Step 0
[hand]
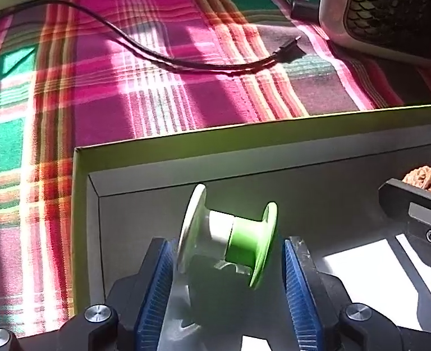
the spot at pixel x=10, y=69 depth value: 8.0 inches
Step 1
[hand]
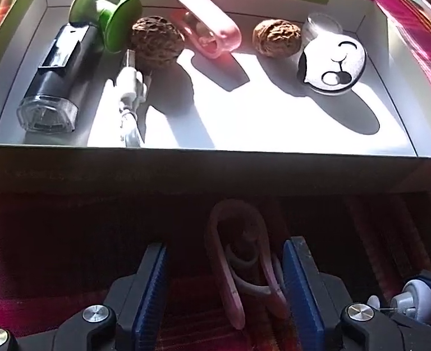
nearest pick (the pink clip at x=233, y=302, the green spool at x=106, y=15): The pink clip
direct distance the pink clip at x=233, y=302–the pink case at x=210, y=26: 5.6 inches
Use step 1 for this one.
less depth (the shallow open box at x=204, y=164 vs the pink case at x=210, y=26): The shallow open box
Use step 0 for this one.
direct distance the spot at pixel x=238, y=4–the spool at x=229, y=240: 8.6 inches
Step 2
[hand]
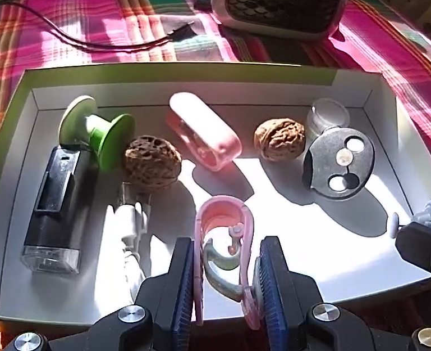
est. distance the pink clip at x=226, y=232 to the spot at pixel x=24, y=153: 5.4 inches
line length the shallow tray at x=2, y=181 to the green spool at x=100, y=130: 2.3 inches
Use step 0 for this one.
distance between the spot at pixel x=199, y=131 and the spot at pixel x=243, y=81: 3.2 inches
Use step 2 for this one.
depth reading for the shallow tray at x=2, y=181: 6.1 inches
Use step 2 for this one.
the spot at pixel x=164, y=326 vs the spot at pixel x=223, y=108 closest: The spot at pixel x=164, y=326
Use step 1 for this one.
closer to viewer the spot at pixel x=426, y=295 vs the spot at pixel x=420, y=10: The spot at pixel x=426, y=295
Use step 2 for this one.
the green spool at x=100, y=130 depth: 6.6 inches
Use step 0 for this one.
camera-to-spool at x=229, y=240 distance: 4.5 inches
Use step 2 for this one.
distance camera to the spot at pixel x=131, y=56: 9.8 inches
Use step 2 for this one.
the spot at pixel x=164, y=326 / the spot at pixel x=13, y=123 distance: 5.9 inches
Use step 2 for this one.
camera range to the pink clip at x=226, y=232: 4.8 inches
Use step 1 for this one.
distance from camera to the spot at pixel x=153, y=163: 4.9 inches
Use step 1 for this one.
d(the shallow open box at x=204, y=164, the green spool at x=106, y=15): 4.2 inches
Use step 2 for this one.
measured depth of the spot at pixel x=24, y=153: 7.3 inches
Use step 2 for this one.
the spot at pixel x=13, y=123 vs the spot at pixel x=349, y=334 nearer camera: The spot at pixel x=349, y=334
